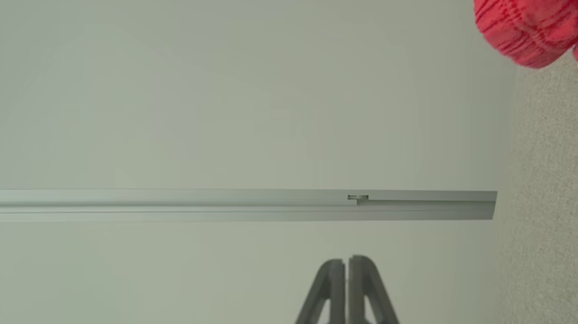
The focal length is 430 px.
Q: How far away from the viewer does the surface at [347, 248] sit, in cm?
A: 75.8 centimetres from the camera.
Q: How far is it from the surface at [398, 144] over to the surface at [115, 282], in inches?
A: ~23.3 inches
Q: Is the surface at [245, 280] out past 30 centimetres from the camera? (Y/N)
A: Y
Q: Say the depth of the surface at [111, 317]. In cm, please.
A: About 87.4 centimetres.
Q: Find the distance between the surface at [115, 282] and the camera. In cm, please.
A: Approximately 84.7 centimetres.
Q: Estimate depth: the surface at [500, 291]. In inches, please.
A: It's 14.0 inches away.
